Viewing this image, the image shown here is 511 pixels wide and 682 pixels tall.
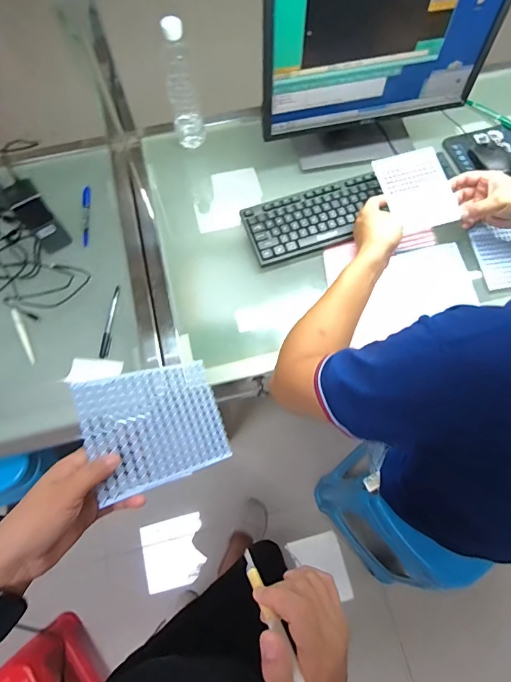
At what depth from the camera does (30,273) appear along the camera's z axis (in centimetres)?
72.6

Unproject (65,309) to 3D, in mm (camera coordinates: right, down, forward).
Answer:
(-328, -55, 688)

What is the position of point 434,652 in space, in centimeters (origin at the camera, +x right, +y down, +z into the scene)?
(76.0, 132.4, 169.3)

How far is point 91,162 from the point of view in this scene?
0.811 metres

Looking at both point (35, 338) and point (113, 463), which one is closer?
point (113, 463)

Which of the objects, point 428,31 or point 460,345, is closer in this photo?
point 460,345

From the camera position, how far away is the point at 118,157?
32.31 inches

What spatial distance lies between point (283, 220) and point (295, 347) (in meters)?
0.268

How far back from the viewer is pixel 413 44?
64.9 centimetres

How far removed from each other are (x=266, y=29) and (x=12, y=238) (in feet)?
1.823

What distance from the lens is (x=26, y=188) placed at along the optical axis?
0.633 meters

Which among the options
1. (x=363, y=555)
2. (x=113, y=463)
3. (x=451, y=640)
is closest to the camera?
(x=113, y=463)

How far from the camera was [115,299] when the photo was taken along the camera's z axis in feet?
2.302

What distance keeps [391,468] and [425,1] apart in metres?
0.779

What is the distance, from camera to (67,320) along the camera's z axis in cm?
69.8

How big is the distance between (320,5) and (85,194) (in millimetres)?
511

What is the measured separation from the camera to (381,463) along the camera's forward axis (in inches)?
32.05

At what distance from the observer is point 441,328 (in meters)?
0.409

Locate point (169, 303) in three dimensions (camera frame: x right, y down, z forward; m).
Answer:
(-0.153, -0.067, 0.705)

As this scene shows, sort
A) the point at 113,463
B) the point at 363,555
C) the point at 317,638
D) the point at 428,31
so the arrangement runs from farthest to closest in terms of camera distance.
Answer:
1. the point at 363,555
2. the point at 428,31
3. the point at 113,463
4. the point at 317,638

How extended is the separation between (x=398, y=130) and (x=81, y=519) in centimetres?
89.0

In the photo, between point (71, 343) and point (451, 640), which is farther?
point (451, 640)

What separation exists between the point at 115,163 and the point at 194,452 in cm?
65.5
